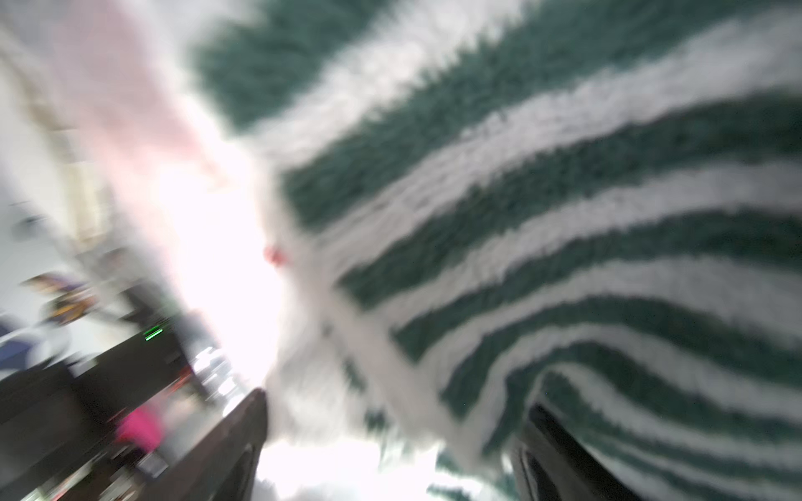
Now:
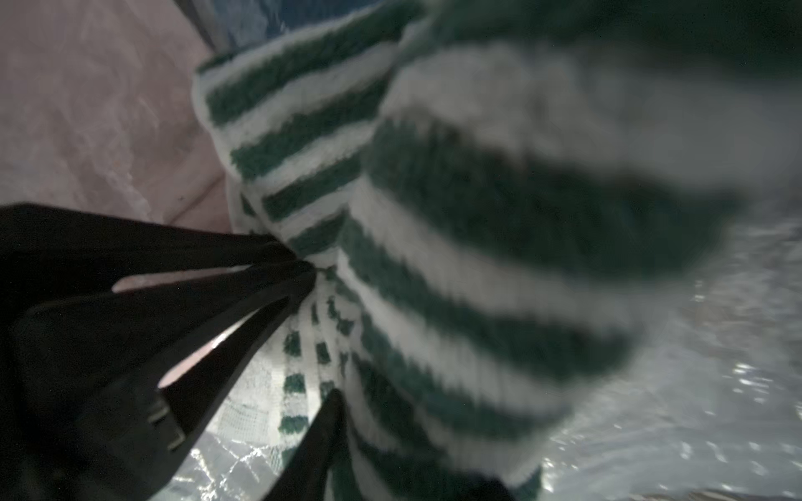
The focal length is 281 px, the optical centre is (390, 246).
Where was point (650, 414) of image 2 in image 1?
out of view
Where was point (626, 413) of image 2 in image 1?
out of view
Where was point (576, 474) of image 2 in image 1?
out of view
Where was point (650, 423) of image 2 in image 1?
out of view
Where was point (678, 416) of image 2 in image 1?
out of view
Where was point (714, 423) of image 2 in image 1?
out of view
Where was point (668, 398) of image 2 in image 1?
out of view
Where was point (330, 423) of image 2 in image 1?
moved
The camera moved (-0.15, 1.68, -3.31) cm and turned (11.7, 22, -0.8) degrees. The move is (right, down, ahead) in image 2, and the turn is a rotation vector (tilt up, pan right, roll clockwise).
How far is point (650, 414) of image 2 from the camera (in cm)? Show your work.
In image 1: out of view, so can't triangulate
Depth by eye ≈ 13.5 cm
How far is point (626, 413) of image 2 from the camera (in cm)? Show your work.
In image 1: out of view, so can't triangulate
Depth by eye ≈ 13.6 cm
